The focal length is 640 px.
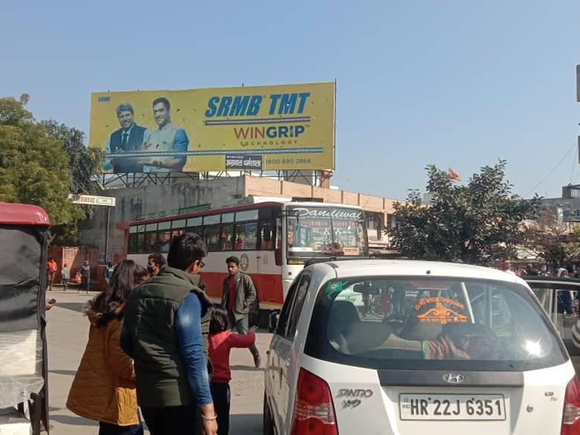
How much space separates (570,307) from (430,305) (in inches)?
114

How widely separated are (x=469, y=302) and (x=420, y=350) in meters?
0.44

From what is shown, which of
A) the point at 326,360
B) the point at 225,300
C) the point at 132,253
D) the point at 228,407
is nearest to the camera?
the point at 326,360

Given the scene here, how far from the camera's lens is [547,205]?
3085 centimetres

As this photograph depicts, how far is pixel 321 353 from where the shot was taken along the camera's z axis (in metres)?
3.31

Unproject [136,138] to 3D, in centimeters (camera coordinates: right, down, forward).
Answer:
(-874, -449, 3672)

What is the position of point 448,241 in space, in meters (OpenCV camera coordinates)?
(3.88, 0.58, 15.68)

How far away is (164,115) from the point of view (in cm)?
3639

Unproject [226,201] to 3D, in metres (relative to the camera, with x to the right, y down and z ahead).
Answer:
(-2.08, -0.52, 21.01)

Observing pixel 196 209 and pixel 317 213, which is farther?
pixel 196 209

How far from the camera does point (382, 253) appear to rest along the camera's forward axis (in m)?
24.6

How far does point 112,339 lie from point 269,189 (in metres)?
29.8

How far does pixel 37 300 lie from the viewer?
4579 mm

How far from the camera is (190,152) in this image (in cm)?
3600

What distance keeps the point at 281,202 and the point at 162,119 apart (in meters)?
21.7

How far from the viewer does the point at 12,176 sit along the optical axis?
2757cm

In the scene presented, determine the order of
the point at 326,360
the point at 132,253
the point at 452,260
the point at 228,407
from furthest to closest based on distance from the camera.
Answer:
1. the point at 132,253
2. the point at 452,260
3. the point at 228,407
4. the point at 326,360

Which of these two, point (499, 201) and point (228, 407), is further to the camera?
point (499, 201)

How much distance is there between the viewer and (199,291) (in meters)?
3.41

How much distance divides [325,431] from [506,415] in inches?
35.7

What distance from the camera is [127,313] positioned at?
3461mm

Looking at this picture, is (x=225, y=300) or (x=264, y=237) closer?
(x=225, y=300)

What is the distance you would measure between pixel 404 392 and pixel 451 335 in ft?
1.49
